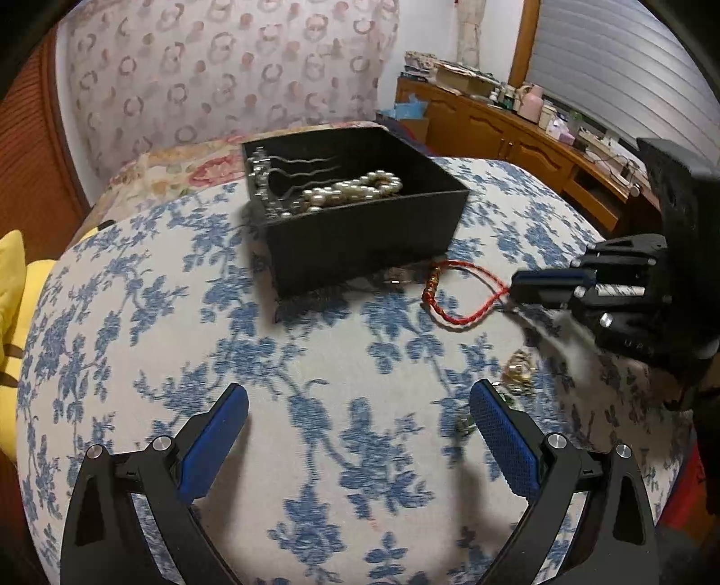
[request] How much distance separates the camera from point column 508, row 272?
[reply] Around 19.5 cm.
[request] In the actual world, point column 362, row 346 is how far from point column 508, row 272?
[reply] Around 13.4 cm.
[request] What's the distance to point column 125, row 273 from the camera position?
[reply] Around 16.3 cm.
